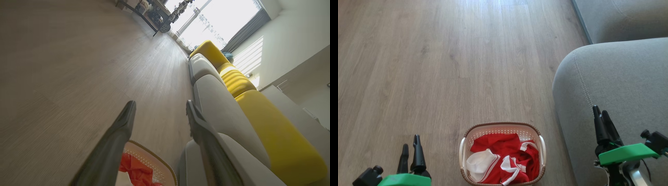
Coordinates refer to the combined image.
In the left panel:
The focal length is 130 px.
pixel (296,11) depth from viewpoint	281 cm
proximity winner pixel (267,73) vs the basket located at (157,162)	the basket located at (157,162)
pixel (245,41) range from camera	366 cm
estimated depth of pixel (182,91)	156 cm
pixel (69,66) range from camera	66 cm
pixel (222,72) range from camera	271 cm
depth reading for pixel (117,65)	96 cm
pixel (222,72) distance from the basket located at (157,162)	264 cm
